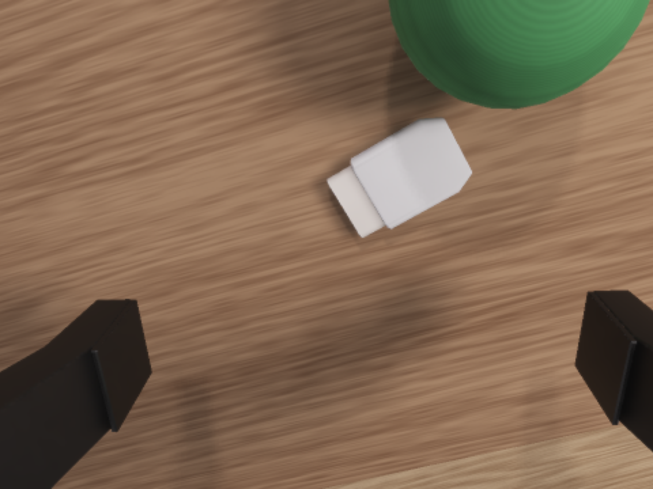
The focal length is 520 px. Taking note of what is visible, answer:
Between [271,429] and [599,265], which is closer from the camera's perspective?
[599,265]

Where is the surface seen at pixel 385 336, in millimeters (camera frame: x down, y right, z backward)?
(31, 20, -178)

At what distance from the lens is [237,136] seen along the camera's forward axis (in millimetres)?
159

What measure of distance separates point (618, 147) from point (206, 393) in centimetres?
15.9

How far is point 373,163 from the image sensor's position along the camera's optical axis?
0.496ft

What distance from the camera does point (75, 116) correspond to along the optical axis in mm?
160

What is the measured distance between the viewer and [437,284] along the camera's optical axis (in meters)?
0.17

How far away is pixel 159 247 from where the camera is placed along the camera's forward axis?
17.2cm

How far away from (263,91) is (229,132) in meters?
0.02

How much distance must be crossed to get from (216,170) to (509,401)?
12.8 cm

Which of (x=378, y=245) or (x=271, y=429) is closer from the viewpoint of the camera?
(x=378, y=245)

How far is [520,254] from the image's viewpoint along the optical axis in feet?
0.54

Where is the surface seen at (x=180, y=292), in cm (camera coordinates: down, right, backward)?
(1.6, -4.9, -17.7)

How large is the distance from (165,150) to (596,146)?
0.427 feet

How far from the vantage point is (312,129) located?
0.514 feet

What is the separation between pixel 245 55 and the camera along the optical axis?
15.1 centimetres
